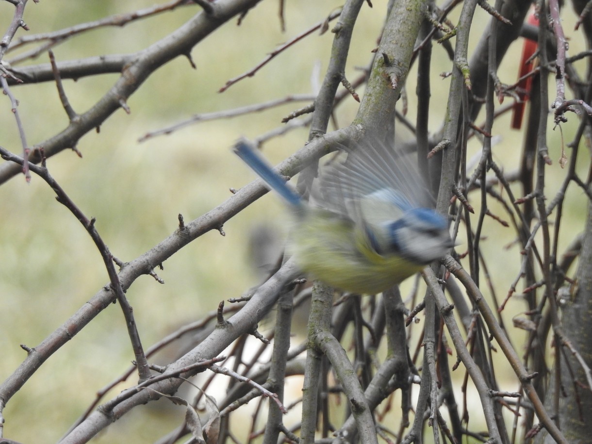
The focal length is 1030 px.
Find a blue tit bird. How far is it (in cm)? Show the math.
Pixel: (360, 218)
Edge pixels: (234, 151), (446, 252)
Size in pixels = √((446 - 234)² + (252 - 151)²) = 235 px
Actual size ≈ 11.0 cm
Depth = focal length × actual size / size in pixels = 1030 × 11.0 / 235 = 48.2 cm
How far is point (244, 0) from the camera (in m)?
0.60
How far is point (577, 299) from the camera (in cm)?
59.5
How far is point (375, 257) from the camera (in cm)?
47.6
